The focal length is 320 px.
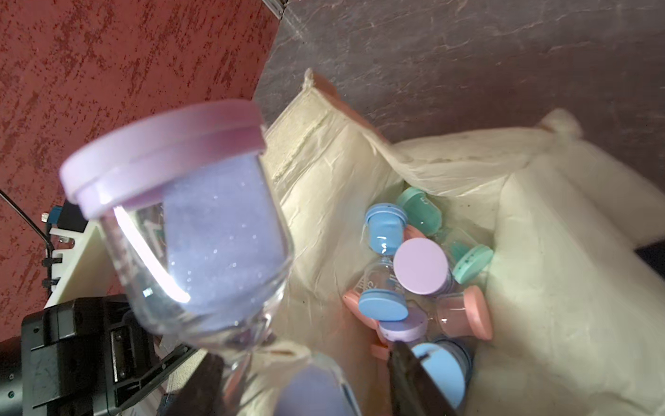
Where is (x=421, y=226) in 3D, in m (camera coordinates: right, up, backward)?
(0.095, -0.017, -0.360)

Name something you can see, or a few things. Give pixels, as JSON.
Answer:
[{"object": "hourglass", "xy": [210, 243]}]

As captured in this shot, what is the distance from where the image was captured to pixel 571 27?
0.364m

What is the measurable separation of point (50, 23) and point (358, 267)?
53.9 centimetres

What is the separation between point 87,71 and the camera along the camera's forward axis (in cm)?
45.9

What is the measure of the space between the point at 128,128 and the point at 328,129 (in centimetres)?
17.2

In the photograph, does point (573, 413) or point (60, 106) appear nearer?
point (573, 413)

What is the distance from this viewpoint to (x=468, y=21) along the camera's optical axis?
0.431m

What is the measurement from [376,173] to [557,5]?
0.293 m

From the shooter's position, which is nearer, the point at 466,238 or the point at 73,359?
the point at 73,359

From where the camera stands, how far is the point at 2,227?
420 mm

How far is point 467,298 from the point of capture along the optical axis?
30.4 cm

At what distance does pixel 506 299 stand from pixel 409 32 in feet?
1.203

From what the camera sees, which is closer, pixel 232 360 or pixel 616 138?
pixel 232 360

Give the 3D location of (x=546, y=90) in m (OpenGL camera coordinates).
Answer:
(0.231, 0.121, -0.361)

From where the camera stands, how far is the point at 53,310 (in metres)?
0.186

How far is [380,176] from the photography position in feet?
1.073

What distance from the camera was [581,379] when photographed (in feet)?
0.819
